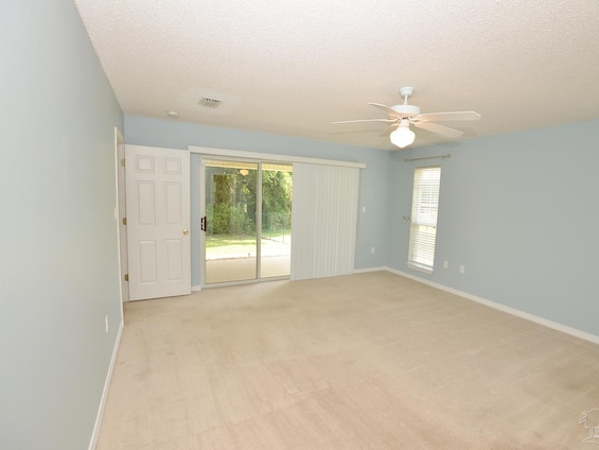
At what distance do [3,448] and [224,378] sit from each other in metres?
1.73

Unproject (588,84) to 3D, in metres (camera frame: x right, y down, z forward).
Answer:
(2.31, -1.12, 2.27)

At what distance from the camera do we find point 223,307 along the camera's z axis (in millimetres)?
3872

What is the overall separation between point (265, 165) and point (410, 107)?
3.04 metres

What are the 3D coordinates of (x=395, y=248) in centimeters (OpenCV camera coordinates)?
(198, 49, 594)

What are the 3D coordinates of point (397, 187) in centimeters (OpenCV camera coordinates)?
(199, -76, 588)

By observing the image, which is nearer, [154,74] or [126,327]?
[154,74]

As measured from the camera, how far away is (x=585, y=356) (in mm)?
2906

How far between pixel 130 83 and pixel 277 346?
2.85 m

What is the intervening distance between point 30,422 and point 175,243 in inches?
130

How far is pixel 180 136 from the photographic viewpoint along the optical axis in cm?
423

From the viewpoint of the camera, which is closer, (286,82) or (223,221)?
(286,82)

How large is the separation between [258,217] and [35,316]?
3857 millimetres

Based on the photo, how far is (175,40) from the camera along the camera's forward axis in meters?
1.97

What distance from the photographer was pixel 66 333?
4.54 feet

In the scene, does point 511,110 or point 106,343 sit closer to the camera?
point 106,343

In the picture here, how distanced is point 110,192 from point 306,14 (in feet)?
7.27

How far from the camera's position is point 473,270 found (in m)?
4.47

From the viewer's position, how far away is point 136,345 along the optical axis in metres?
2.87

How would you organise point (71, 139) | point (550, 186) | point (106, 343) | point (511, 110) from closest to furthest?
point (71, 139) < point (106, 343) < point (511, 110) < point (550, 186)

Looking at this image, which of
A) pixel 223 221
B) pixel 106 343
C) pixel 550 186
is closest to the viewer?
pixel 106 343

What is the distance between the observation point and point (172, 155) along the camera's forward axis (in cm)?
401

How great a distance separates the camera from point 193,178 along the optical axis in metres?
4.34
